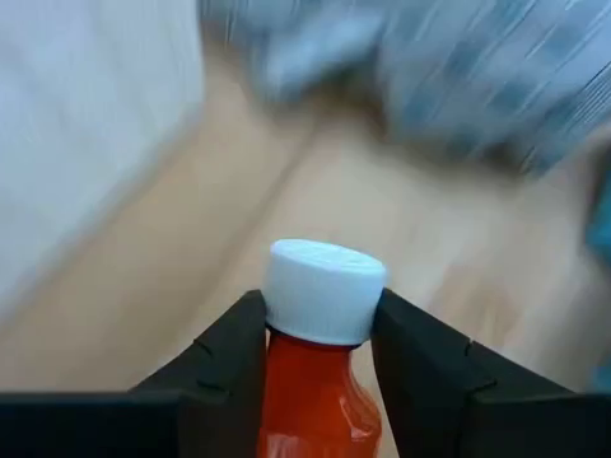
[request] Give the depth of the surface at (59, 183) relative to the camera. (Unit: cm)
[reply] 16.9 cm
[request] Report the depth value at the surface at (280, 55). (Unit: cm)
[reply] 21.3 cm
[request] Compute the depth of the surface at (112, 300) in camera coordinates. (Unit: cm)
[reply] 20.7 cm
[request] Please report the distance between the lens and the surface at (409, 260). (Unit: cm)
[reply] 22.3 cm
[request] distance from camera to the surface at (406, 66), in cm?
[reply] 20.5 cm
